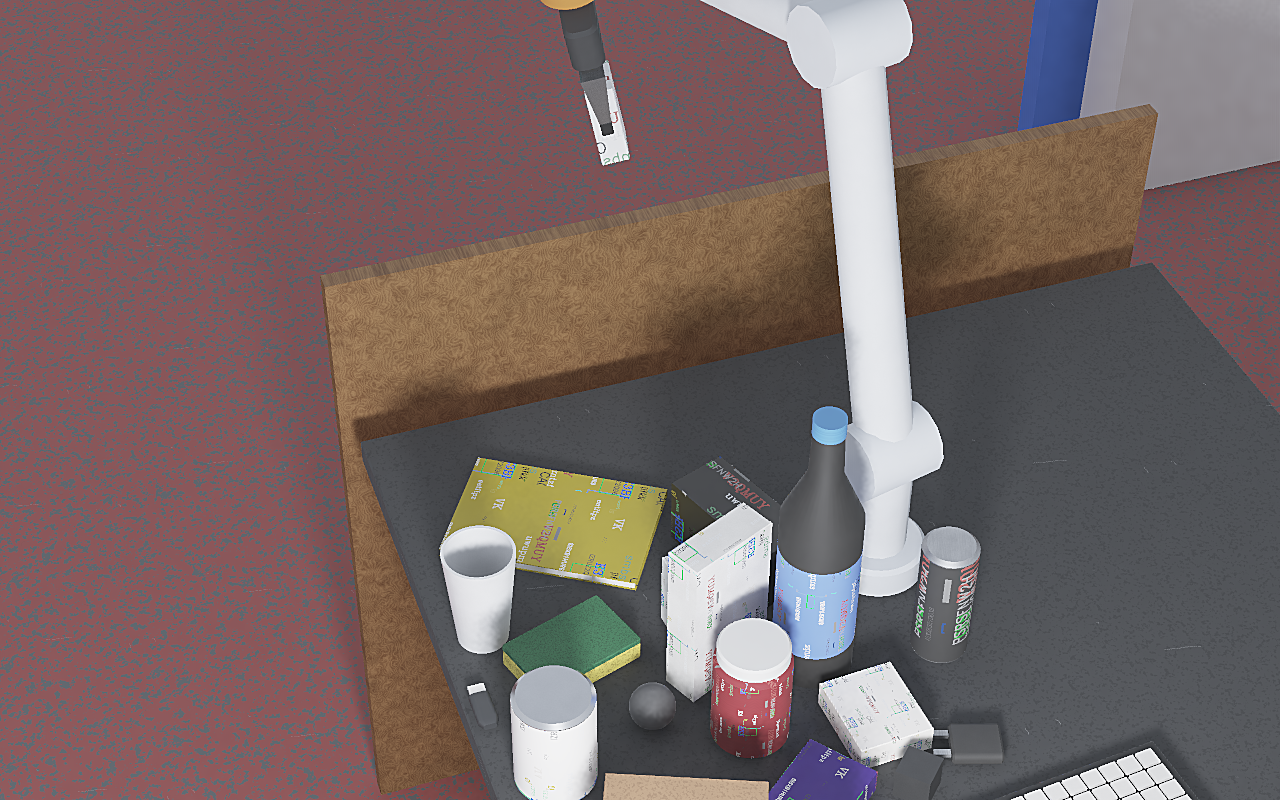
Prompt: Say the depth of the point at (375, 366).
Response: around 7.8 feet

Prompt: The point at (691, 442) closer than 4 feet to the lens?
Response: no

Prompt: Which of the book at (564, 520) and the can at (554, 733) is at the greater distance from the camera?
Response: the book

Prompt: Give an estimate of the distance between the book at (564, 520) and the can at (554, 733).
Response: around 1.2 feet

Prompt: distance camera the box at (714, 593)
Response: around 6.6 feet

